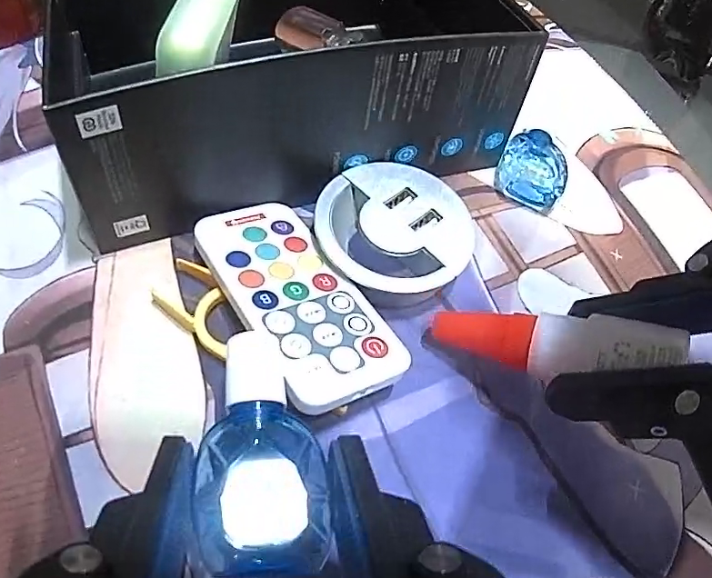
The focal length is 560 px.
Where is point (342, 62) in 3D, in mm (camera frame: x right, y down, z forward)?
(-2, -71, 165)

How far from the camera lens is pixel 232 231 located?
0.194 m

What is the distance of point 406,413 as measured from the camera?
0.180 metres

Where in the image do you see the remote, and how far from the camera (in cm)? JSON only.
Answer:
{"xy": [298, 307], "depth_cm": 17.5}

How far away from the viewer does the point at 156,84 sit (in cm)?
14.4

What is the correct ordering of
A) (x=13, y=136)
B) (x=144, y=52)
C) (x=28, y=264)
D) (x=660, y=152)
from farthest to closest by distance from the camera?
(x=660, y=152), (x=144, y=52), (x=13, y=136), (x=28, y=264)

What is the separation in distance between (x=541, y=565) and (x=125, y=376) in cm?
15.1

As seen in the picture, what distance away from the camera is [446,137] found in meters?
0.216

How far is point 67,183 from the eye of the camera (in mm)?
212

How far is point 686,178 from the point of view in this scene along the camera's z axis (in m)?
0.270

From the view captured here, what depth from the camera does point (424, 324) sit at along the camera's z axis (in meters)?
0.198

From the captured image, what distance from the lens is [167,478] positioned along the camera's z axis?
9.6 cm

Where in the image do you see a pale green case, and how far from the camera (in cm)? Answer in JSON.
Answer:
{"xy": [197, 17], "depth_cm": 15.1}

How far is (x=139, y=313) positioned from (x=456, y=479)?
0.122 meters

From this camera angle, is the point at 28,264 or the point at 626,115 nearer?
the point at 28,264

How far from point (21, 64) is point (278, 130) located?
19.0 cm

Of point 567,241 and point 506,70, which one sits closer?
point 506,70

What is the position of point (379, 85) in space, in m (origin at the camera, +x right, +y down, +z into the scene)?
(0.009, -0.068, 0.179)

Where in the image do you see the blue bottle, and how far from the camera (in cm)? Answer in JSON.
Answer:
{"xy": [256, 494], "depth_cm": 10.7}

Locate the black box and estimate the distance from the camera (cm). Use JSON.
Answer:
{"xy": [293, 130], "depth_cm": 18.2}

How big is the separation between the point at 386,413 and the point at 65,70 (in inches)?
6.65
